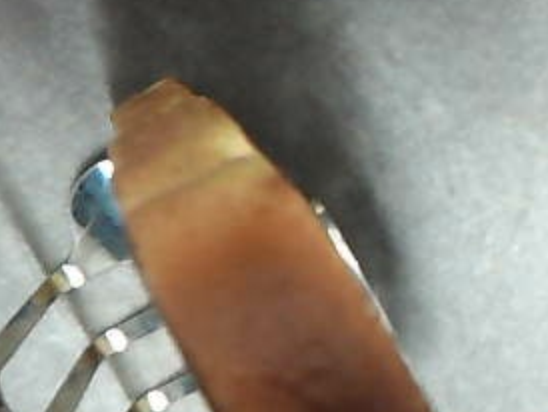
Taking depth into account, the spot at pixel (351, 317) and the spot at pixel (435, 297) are 5 in apart.
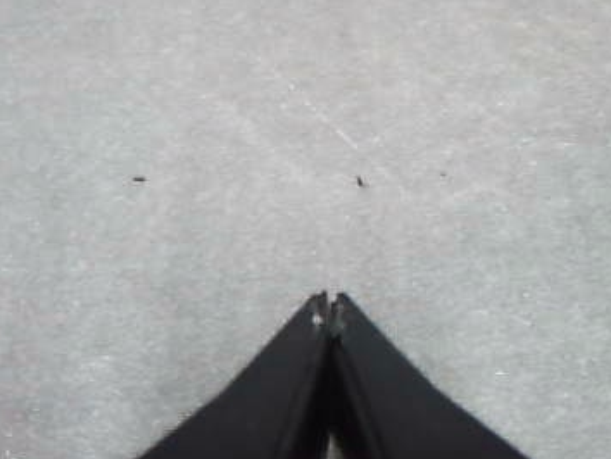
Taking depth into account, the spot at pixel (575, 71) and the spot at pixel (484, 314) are 5 in apart.
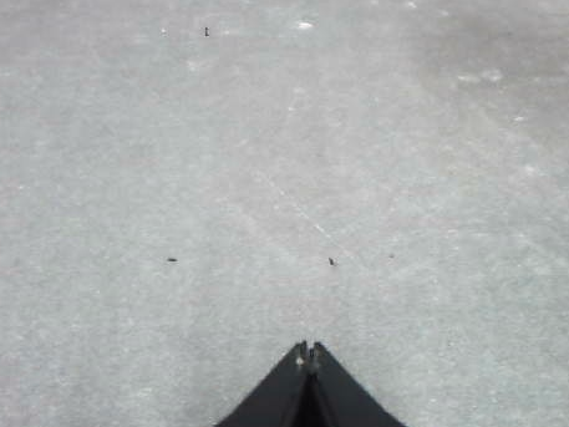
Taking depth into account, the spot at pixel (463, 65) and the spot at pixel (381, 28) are 3 in apart.
